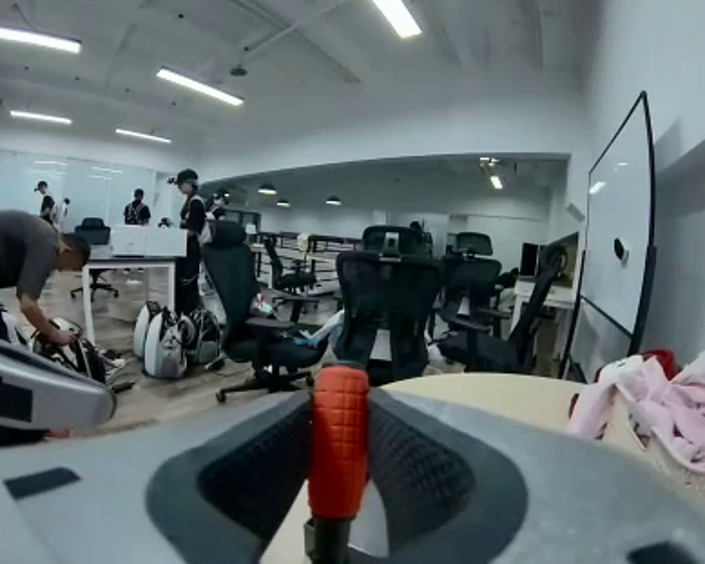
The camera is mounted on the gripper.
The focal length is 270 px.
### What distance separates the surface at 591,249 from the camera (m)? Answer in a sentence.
I'd estimate 1.45m.

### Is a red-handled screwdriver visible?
Yes

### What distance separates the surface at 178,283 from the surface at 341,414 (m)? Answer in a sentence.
It's about 2.55m.

